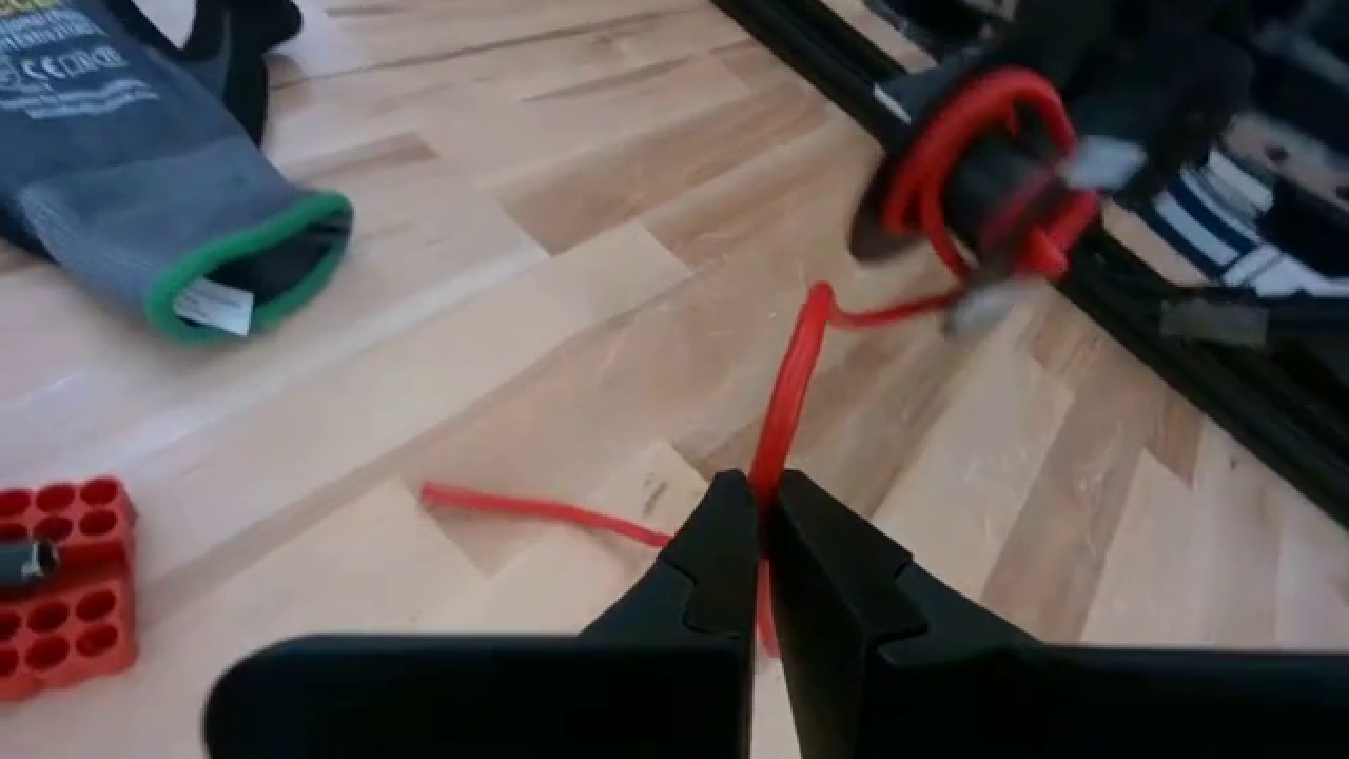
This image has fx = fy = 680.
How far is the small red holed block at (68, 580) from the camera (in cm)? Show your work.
Actual size ≈ 4.7 cm
Edges: (68, 481), (68, 686)
Size in pixels = 686 − 481 = 205 px
Distance from the camera = focal length × actual size ÷ size in pixels = 680 × 4.7 ÷ 205 = 15.6 cm
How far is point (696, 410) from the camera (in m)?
0.268
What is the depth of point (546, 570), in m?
0.210
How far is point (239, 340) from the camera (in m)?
0.215
